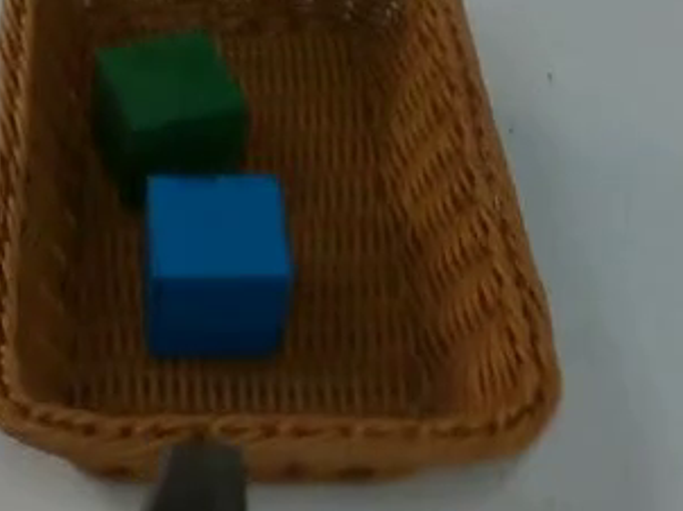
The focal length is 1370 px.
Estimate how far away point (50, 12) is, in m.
0.608
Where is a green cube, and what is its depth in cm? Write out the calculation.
Pixel: (170, 109)
Edges: (96, 135), (237, 85)
Size in the image = sqrt((237 - 96)^2 + (135 - 85)^2) = 150 px
Actual size: about 6.4 cm
Distance from the camera = focal length * actual size / size in the image = 1370 * 6.4 / 150 = 58.5 cm
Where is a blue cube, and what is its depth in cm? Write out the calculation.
Pixel: (220, 265)
Edges: (218, 177), (218, 356)
Size in the image = 356 - 177 = 179 px
Actual size: about 6.8 cm
Distance from the camera = focal length * actual size / size in the image = 1370 * 6.8 / 179 = 52.0 cm
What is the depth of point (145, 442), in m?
0.440
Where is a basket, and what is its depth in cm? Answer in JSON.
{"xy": [417, 362], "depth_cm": 52.9}
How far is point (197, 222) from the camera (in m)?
0.507
